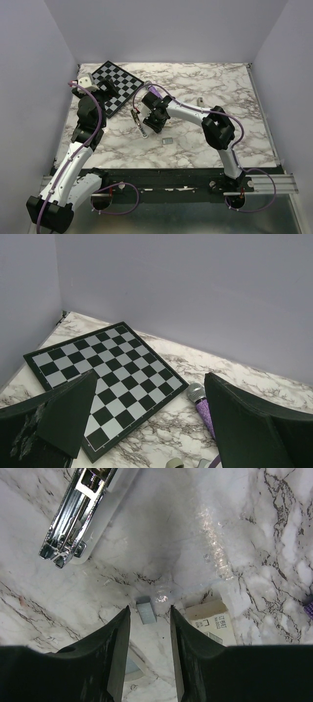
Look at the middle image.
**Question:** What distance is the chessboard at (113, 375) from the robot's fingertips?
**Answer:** 0.378m.

